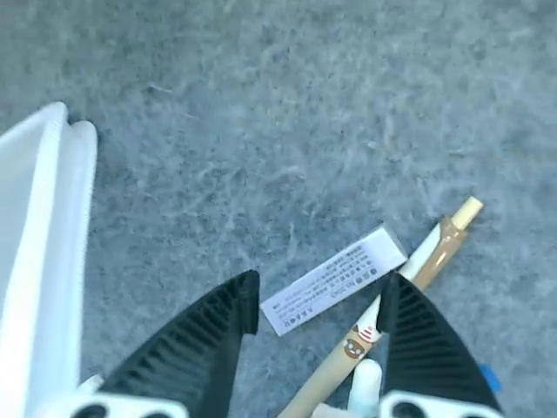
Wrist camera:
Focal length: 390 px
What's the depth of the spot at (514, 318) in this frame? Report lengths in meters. 0.145
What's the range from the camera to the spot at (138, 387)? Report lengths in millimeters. 79
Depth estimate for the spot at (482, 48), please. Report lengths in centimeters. 14.0
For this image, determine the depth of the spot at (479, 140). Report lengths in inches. 5.6
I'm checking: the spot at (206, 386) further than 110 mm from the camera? No.
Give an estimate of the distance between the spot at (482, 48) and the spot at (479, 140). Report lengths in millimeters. 32
